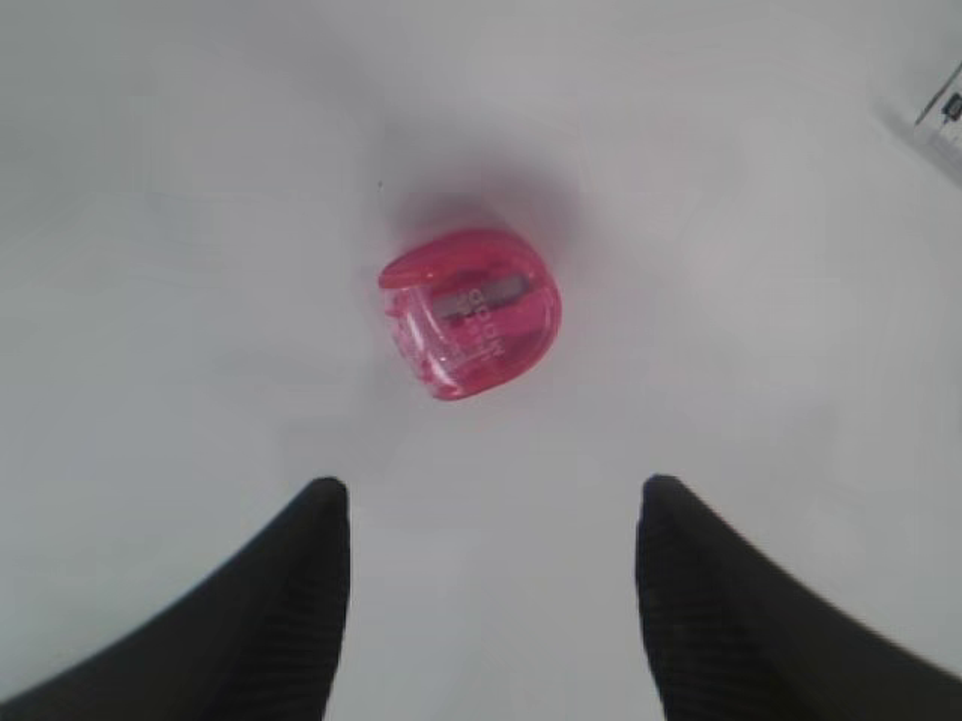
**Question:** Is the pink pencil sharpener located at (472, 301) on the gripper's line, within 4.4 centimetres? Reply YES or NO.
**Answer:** YES.

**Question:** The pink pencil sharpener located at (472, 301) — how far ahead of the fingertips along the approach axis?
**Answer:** 60 millimetres.

